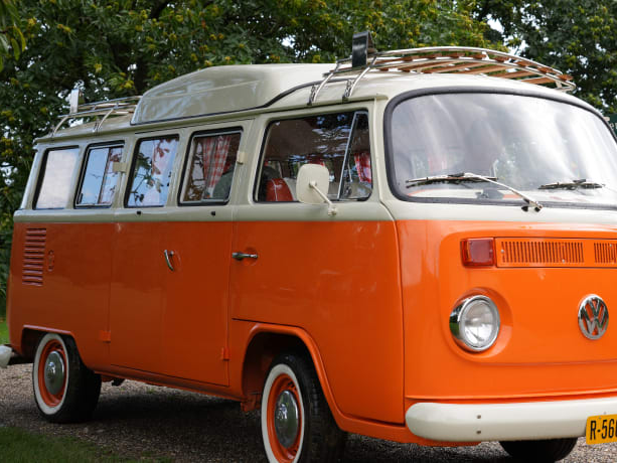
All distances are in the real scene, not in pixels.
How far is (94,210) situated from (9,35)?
195 centimetres

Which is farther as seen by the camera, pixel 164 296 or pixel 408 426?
pixel 164 296

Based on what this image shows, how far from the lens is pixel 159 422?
815cm

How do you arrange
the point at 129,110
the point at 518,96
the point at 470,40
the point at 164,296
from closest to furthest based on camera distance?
the point at 518,96 < the point at 164,296 < the point at 129,110 < the point at 470,40

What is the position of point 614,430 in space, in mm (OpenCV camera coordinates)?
(1601, 1041, 4906)

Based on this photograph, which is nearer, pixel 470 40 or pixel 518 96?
pixel 518 96

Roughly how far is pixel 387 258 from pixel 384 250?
47 millimetres

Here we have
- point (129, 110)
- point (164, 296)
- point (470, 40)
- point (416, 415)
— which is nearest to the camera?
point (416, 415)

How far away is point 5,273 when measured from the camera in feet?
56.2

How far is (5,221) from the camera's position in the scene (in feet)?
57.0

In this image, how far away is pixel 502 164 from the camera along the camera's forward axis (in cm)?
537

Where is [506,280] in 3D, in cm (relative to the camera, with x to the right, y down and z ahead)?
(103, 25, 486)

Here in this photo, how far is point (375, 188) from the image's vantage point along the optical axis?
5148mm

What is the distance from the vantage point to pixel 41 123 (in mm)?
16796

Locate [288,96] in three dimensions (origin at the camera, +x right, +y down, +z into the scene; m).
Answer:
(-0.13, -0.87, 6.10)

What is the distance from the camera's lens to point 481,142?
5.35m

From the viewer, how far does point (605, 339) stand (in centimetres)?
514

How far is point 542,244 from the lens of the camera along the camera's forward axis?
5014 mm

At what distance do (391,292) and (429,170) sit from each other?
75 centimetres

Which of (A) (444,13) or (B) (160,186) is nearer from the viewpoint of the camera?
(B) (160,186)

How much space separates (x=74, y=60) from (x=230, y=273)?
12.3m

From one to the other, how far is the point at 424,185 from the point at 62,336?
13.9ft

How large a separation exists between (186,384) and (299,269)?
1575mm
